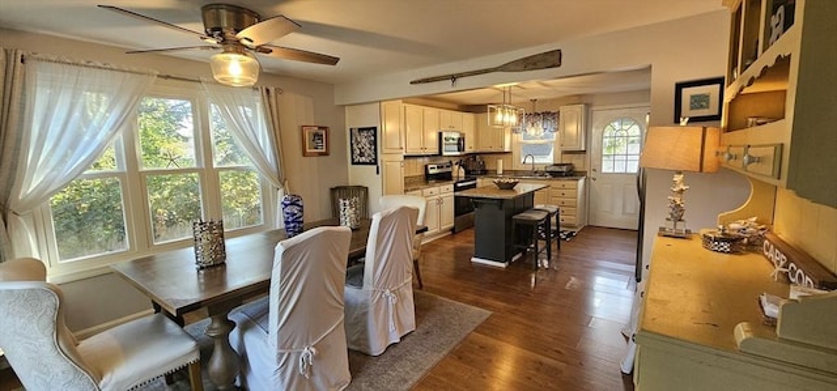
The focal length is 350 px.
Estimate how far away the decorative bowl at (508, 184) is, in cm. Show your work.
Edges: (493, 182), (518, 183)
True size ≈ 30.9 cm
Apparent size = sqrt((518 - 493)^2 + (183 - 182)^2) = 25 px
Depth = focal length * true size / apparent size = 350 * 30.9 / 25 = 432.6 cm
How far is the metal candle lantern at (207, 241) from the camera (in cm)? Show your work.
Edges: (200, 219), (204, 268)
True size ≈ 28.9 cm
Apparent size = sqrt((204 - 200)^2 + (268 - 219)^2) = 49 px
Depth = focal length * true size / apparent size = 350 * 28.9 / 49 = 206.4 cm
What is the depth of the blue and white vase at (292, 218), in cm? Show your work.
Edges: (290, 194), (295, 235)
True size ≈ 31.7 cm
Apparent size = sqrt((295 - 290)^2 + (235 - 194)^2) = 41 px
Depth = focal length * true size / apparent size = 350 * 31.7 / 41 = 270.6 cm
